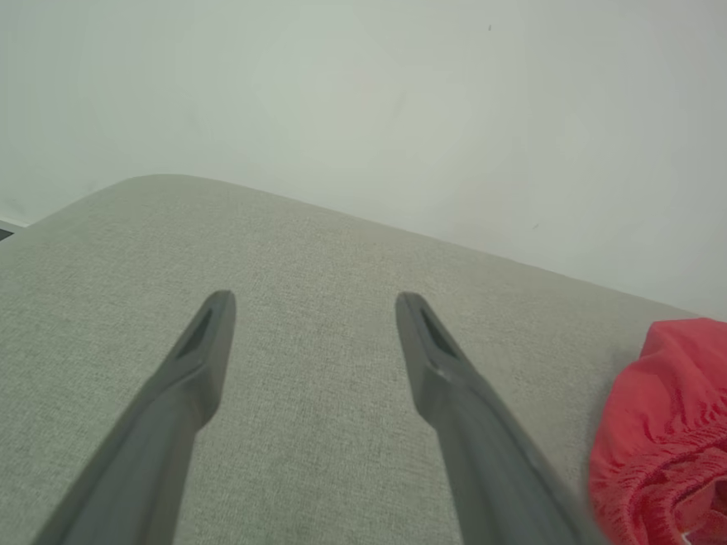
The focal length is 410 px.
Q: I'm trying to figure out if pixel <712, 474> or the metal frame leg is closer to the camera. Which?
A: I'd need a view that shows the metal frame leg, and this one doesn't.
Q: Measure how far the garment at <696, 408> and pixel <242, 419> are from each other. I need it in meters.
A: 0.274 meters
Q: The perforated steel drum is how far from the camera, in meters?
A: I can't find the perforated steel drum in this picture.
